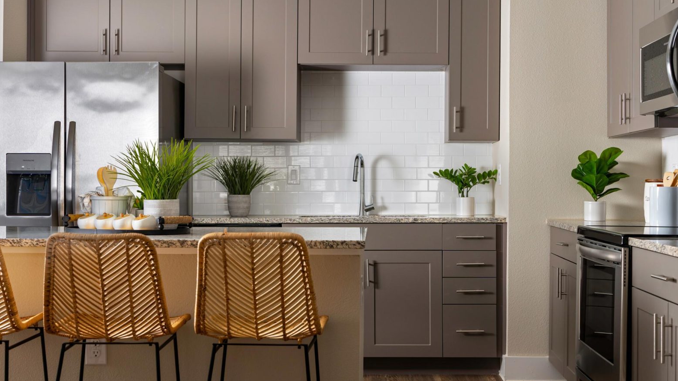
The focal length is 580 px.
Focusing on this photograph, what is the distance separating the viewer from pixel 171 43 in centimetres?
379

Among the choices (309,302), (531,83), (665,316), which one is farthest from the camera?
(531,83)

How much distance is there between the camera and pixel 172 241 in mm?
1967

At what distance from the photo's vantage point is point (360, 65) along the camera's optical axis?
12.4ft

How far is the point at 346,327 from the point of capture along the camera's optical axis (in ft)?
7.19

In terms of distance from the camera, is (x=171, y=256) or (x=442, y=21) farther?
(x=442, y=21)

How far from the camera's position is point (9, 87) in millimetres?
3496

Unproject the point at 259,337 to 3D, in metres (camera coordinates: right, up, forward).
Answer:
(-0.24, -0.45, 1.77)

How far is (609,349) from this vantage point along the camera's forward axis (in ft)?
8.04

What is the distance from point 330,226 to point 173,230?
141 cm

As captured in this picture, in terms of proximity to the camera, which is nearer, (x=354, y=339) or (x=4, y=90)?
(x=354, y=339)

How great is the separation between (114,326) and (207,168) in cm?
241

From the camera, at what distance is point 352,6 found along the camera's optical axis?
3.74 m

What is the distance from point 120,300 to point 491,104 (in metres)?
2.68

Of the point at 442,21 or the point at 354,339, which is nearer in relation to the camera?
the point at 354,339

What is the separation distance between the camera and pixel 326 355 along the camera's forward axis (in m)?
2.19

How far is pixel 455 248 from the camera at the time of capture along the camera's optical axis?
351 cm

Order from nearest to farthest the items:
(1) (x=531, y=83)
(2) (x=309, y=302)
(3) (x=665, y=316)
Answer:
(2) (x=309, y=302) < (3) (x=665, y=316) < (1) (x=531, y=83)

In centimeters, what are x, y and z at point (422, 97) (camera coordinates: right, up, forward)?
(59, 66, 409)

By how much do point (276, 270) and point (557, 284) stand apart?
2.10 metres

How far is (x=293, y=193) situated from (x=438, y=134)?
112 cm

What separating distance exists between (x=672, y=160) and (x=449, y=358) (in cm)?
177

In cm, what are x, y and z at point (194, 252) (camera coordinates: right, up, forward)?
(-53, -23, 213)
